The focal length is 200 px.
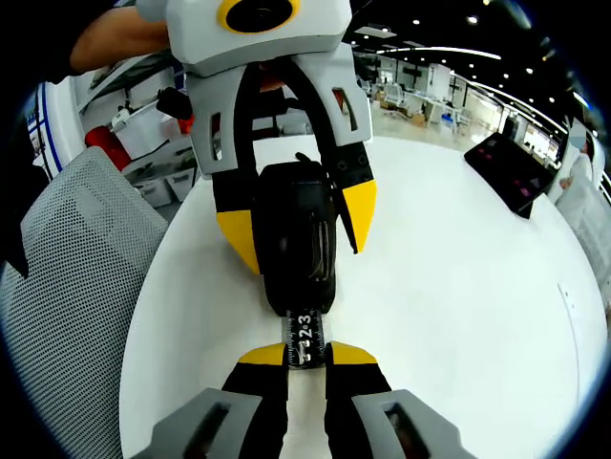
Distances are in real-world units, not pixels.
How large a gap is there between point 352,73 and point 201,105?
0.082 m

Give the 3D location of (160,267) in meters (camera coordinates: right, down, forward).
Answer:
(-0.160, 0.027, 0.177)

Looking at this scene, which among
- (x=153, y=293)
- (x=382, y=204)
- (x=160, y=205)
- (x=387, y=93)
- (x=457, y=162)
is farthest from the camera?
(x=387, y=93)

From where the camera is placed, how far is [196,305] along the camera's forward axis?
0.488 feet

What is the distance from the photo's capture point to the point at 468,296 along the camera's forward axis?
0.459ft

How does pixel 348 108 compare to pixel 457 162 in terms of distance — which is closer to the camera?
pixel 348 108

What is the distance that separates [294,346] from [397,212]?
0.182 m

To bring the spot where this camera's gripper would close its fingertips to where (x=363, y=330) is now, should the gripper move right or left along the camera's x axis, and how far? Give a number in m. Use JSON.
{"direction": "right", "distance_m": 0.036}

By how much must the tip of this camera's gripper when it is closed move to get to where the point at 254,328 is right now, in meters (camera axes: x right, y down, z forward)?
(-0.044, 0.002, 0.012)

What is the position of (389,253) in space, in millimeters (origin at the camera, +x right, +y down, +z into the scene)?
(77, 11, 179)

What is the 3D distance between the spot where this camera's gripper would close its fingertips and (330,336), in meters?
0.014

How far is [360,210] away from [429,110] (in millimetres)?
4180

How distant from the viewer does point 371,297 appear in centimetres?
15.1

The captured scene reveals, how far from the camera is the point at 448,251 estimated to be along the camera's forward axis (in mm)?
177

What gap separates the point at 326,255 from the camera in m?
0.107

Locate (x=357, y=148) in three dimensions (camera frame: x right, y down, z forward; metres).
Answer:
(0.027, -0.051, 0.100)

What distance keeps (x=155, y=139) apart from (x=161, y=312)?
109.7cm

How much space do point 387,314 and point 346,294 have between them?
0.120ft

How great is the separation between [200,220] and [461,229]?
0.323 meters

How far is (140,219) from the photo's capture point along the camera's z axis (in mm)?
193

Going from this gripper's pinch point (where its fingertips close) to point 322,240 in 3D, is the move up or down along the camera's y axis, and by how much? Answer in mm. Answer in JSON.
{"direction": "up", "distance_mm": 63}

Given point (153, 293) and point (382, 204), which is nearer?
point (153, 293)

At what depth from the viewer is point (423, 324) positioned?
13.1 cm

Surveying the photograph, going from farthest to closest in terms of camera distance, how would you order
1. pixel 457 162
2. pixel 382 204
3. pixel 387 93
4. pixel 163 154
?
1. pixel 387 93
2. pixel 163 154
3. pixel 457 162
4. pixel 382 204

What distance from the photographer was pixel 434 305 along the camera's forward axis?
0.459ft

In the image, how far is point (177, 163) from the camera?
1.187 meters

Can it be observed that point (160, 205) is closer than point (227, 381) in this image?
No
